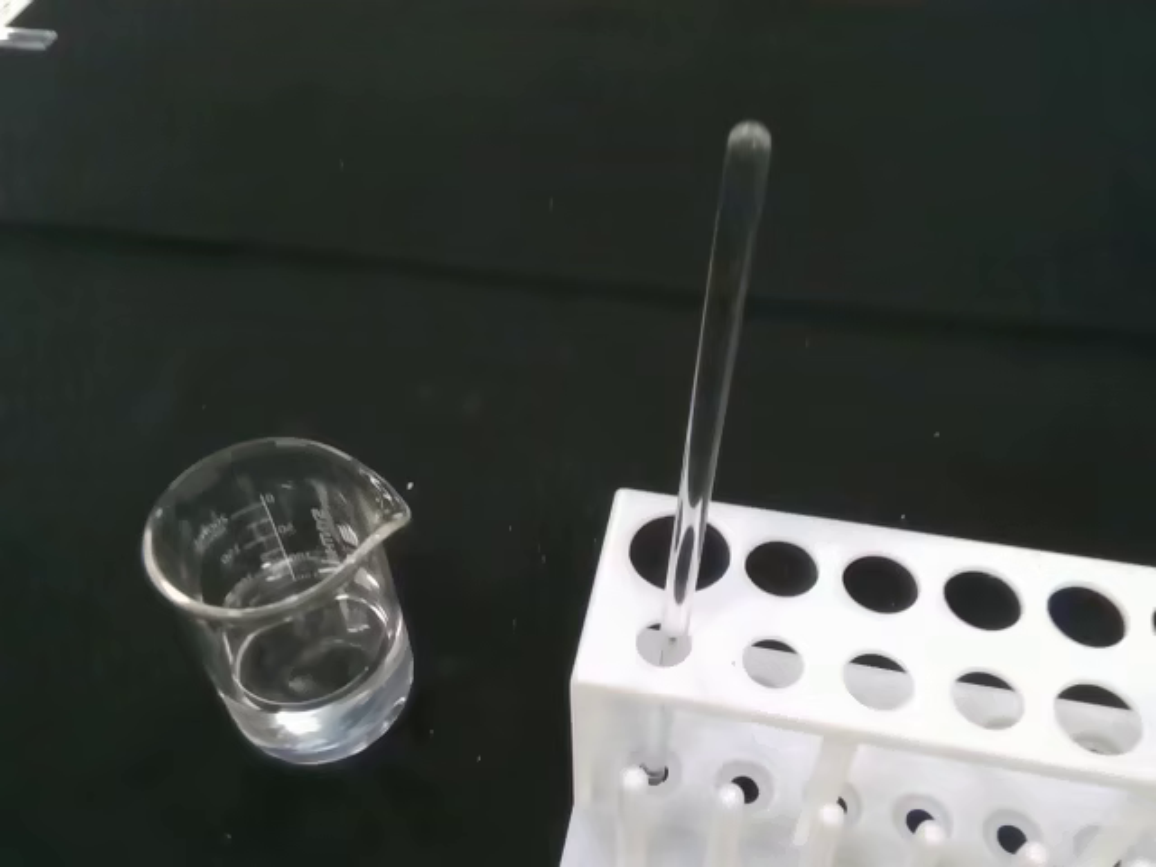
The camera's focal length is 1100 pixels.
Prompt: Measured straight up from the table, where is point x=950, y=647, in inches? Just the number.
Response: 3.5

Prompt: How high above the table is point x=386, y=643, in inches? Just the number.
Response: 1.4

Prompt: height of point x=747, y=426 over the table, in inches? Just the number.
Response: 0.0

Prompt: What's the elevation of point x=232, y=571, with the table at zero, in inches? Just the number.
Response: 1.9

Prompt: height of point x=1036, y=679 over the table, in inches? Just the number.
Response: 3.5

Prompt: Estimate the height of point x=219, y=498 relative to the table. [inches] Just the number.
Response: 3.2

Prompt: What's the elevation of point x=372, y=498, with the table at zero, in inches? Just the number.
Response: 3.5

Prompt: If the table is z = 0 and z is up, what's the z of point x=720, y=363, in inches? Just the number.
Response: 7.7

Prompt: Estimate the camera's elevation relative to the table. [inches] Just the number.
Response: 14.1

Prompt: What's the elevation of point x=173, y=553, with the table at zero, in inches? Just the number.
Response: 3.3

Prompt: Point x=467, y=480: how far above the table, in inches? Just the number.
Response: 0.0

